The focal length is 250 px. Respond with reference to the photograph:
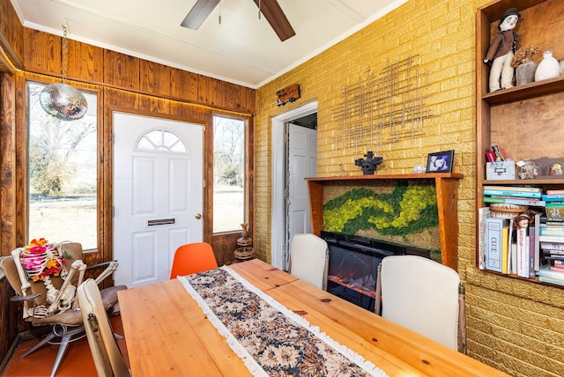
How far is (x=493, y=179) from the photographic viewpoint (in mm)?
1443

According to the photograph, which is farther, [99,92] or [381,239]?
[99,92]

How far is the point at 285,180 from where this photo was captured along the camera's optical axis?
136 inches

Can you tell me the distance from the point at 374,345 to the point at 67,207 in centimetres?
291

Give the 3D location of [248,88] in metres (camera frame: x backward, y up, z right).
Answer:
(-3.56, 1.45, -0.48)

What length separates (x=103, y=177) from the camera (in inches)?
100

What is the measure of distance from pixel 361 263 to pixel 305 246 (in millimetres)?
644

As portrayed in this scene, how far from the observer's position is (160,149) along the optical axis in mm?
2910

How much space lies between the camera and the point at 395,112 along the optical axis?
6.40ft

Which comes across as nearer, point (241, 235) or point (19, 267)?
point (19, 267)

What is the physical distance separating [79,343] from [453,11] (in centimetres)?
385

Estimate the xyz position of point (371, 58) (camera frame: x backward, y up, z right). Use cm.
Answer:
(-211, 112, 77)

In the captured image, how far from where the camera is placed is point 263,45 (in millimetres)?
2527

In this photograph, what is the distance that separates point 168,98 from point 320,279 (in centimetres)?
265

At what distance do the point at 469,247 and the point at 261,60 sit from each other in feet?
8.77

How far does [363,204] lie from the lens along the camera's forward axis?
7.18ft

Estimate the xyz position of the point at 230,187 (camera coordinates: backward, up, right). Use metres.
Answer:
(-3.46, 0.02, -0.73)

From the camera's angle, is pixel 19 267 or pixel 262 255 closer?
pixel 19 267

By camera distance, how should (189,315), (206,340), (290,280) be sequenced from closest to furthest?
(206,340) < (189,315) < (290,280)

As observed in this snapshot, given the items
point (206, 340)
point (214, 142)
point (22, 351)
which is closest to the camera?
point (206, 340)

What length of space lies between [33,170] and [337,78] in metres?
2.99

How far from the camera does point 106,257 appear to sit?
2568 millimetres

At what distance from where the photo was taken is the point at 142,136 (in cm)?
279
